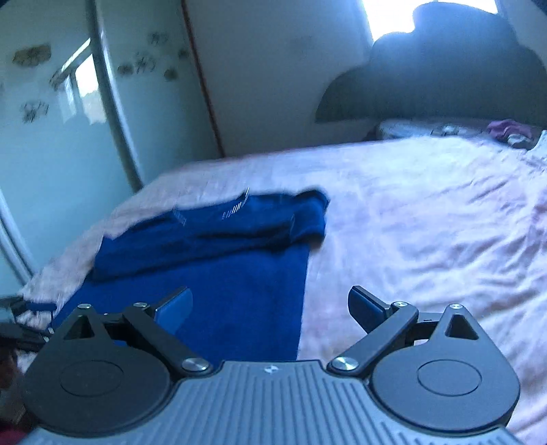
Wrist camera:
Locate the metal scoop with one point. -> I can't find the metal scoop in this picture.
